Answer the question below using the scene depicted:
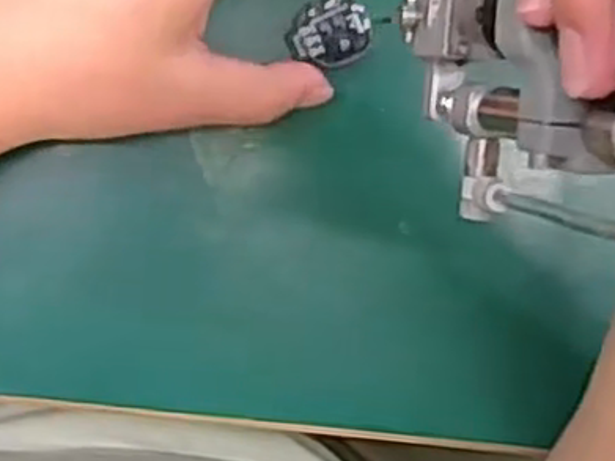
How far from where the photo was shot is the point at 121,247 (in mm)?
372

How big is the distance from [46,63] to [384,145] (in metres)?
0.14

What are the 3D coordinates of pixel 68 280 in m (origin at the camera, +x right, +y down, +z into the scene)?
(-0.086, 0.018, 0.369)

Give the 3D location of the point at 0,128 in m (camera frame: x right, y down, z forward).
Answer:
(-0.093, -0.031, 0.309)

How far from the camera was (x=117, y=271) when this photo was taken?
1.225 ft

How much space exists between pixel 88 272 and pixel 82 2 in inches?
4.27

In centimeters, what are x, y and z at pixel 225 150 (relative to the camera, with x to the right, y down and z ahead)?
(-3.0, -2.9, 37.7)

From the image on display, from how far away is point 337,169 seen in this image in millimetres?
393

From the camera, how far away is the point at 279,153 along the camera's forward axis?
0.39 meters

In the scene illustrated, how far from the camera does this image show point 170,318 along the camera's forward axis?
386 mm

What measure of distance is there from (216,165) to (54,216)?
6.1 cm

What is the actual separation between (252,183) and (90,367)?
9.1cm

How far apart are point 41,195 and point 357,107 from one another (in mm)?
119

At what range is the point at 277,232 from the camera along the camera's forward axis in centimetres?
39.3

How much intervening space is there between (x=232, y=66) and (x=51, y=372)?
0.427 ft

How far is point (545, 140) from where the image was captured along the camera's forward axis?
247 mm

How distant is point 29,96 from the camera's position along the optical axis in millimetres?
307

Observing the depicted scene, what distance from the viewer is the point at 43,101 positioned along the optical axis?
31.0cm
